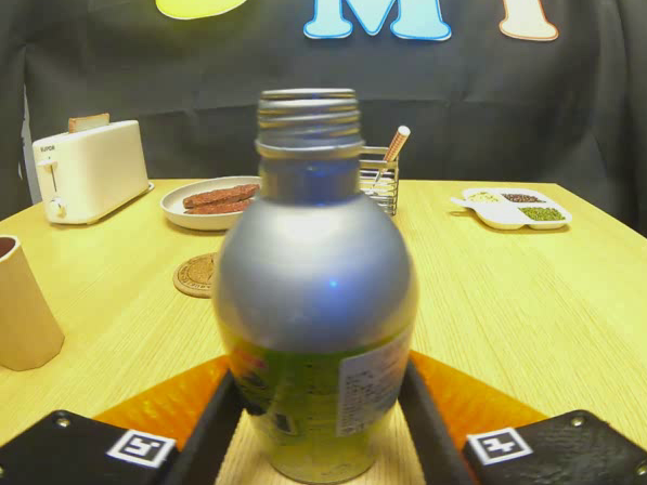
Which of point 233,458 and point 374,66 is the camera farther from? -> point 374,66
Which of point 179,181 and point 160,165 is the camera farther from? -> point 160,165
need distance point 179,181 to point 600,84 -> 1015 mm
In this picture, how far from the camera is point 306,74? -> 703 mm
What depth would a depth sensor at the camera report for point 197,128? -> 792 mm
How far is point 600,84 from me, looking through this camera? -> 549 mm
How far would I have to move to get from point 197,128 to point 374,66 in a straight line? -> 453 mm
